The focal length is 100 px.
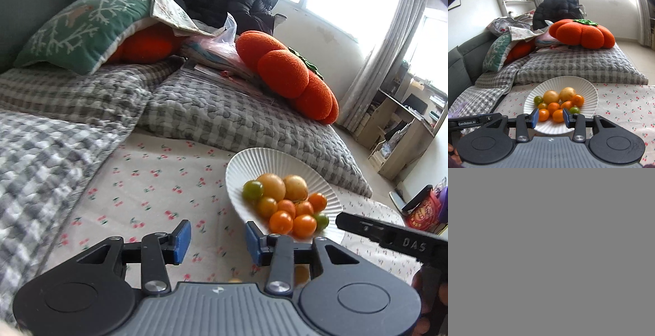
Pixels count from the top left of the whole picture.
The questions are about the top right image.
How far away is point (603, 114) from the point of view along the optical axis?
8.93 inches

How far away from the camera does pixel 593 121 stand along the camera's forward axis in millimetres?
86

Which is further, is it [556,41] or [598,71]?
[556,41]

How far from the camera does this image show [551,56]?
1.475 feet

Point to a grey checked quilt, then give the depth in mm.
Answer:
(577,67), 344 mm

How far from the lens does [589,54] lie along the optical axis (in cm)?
36.5

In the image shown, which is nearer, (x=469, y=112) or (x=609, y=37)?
(x=469, y=112)

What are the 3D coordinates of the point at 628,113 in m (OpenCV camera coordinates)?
(0.222, 0.072, 0.197)

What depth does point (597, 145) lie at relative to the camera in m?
0.046

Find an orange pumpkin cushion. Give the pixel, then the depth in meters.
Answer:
(582, 34), 0.352 meters

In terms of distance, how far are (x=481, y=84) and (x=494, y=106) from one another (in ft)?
1.176

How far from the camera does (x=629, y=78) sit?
25.7 cm

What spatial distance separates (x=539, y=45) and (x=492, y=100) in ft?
1.455

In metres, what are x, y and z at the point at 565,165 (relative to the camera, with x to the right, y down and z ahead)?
(0.008, 0.038, 0.035)

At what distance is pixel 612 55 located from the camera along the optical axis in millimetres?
322

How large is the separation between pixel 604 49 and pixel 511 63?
521mm

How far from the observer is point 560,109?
0.248m

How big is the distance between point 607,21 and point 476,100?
93.50 inches

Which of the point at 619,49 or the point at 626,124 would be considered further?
the point at 619,49

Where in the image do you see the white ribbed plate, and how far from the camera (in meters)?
(584,85), 0.285 meters
